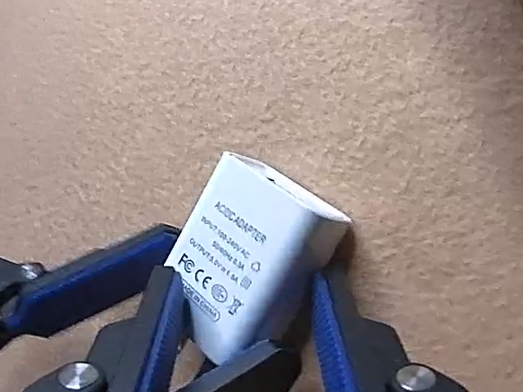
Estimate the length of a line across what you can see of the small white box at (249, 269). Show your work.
Real size ~ 3.6 cm
Edge pixels: (182, 227), (300, 301)
Size in the image = sqrt((300 - 182)**2 + (301 - 227)**2) = 139 px
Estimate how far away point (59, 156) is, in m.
0.204
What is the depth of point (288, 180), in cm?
13.5
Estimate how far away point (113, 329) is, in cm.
9.6
